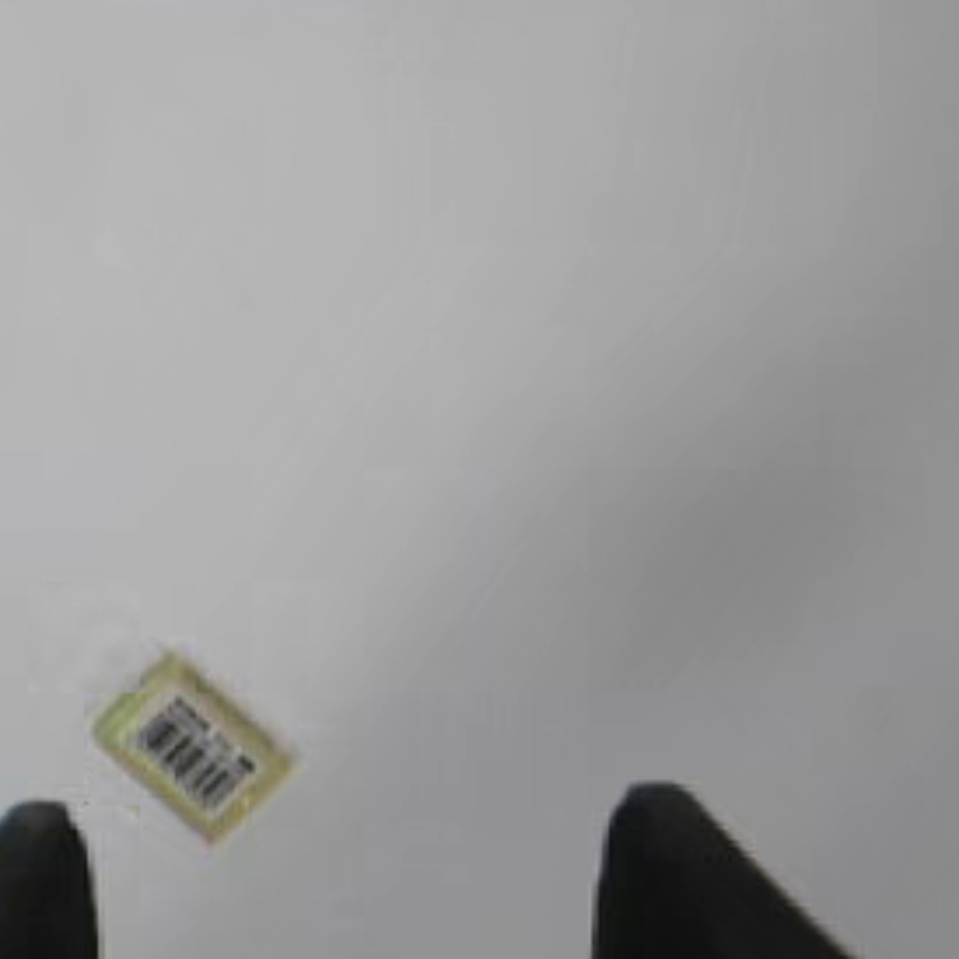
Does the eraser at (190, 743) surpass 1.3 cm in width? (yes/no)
Yes.
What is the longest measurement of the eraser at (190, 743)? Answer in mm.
33 mm.
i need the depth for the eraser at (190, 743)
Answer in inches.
12.7 in.
